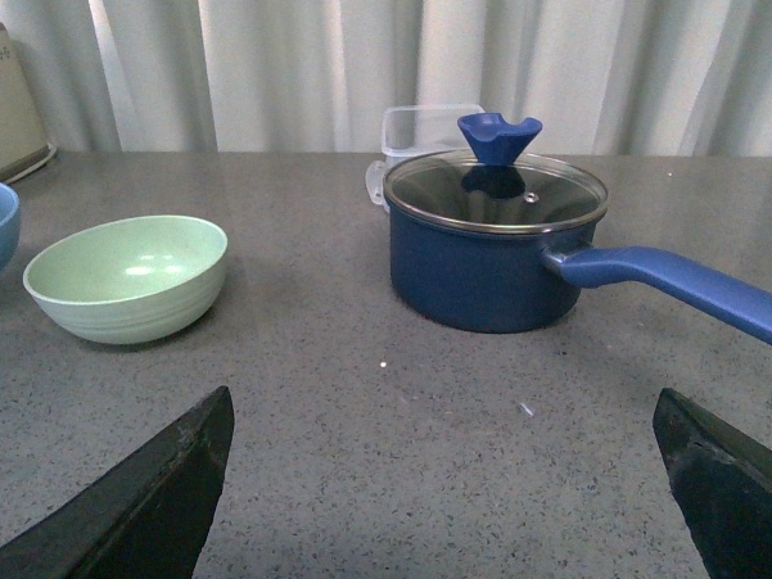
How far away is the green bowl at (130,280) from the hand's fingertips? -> About 0.390 m
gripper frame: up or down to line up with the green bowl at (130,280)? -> Down
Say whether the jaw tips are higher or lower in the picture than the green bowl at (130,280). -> Lower
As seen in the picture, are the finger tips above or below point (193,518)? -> Above
